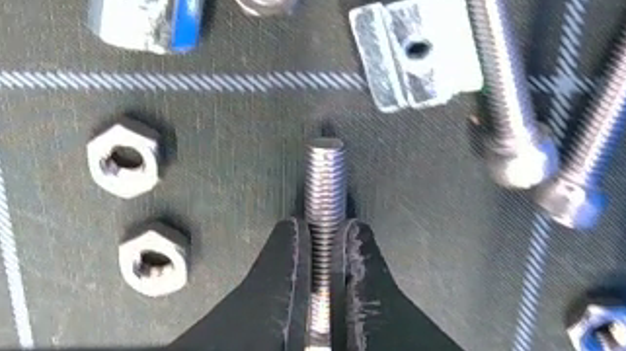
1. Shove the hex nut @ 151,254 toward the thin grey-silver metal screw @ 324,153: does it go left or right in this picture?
Right
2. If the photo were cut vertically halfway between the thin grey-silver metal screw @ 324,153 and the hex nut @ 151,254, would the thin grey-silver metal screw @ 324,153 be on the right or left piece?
Right
